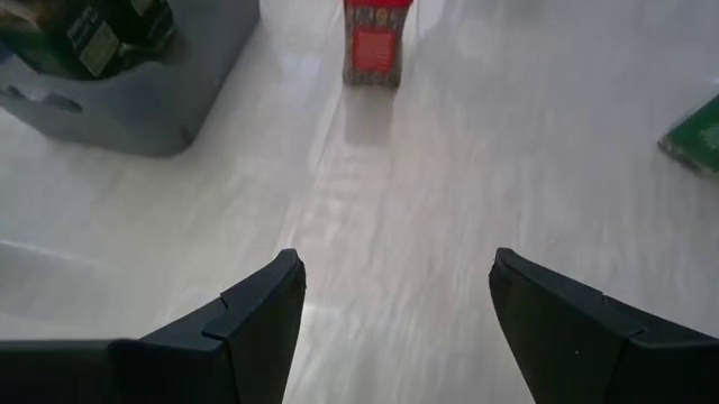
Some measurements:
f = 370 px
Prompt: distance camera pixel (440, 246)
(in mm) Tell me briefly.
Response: That's 260 mm.

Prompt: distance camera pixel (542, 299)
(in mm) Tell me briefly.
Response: That's 79 mm.

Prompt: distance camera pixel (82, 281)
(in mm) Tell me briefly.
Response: That's 229 mm.

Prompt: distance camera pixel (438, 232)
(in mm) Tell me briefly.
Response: That's 265 mm.

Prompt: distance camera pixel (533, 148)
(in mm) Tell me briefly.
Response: That's 308 mm.

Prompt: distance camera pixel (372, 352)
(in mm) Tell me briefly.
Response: That's 221 mm.

